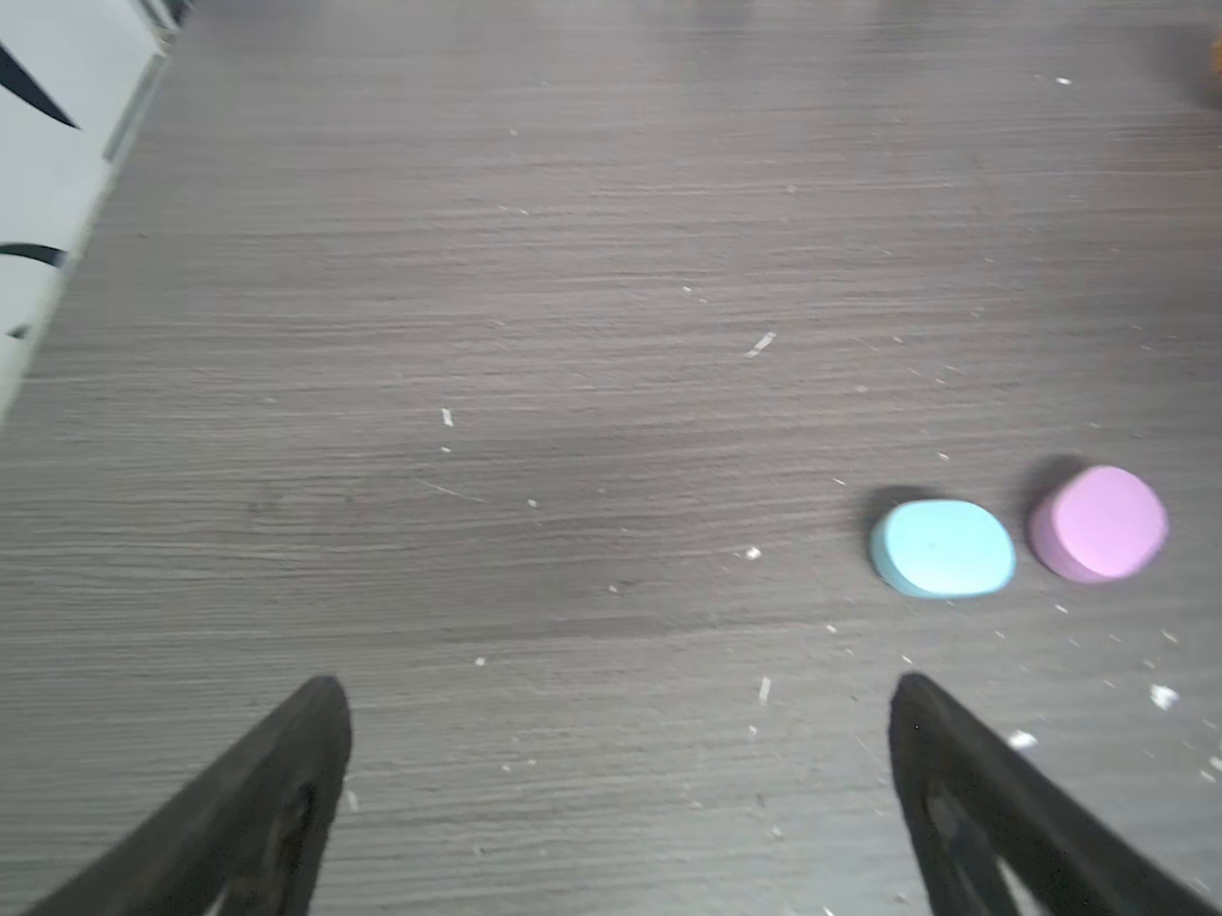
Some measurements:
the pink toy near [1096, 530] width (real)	61 millimetres
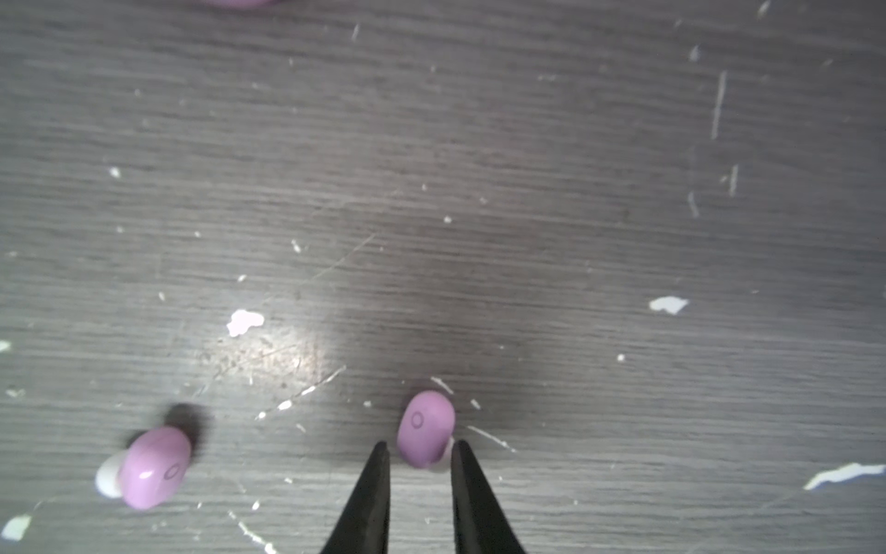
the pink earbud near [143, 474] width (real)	18 millimetres
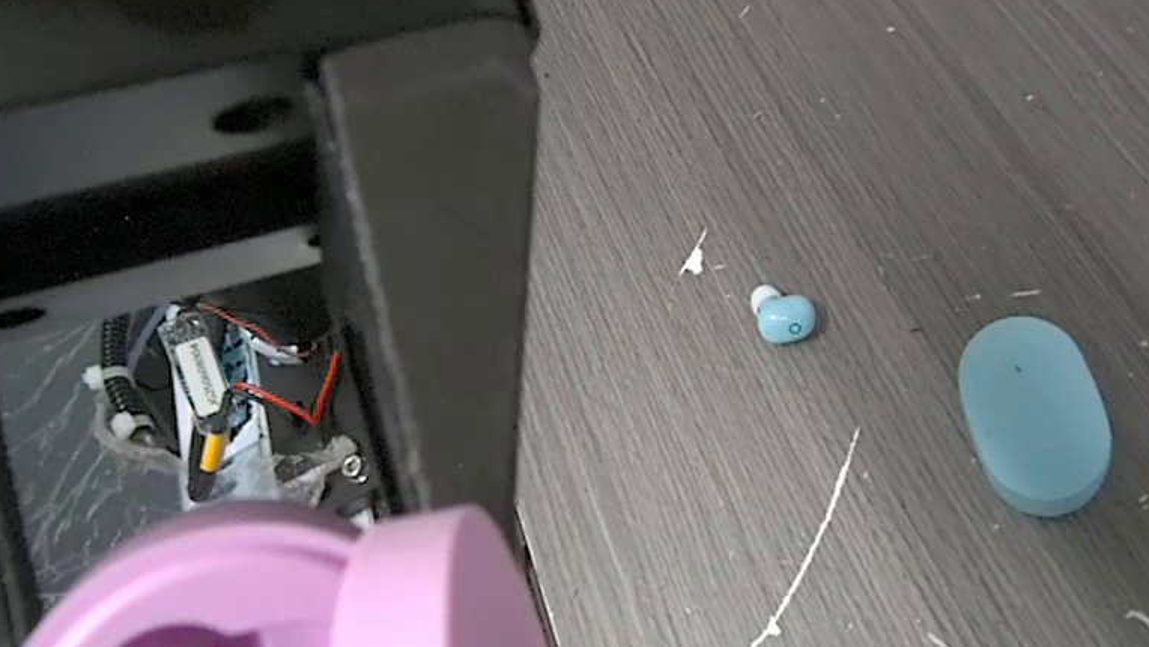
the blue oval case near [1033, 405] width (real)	41 millimetres
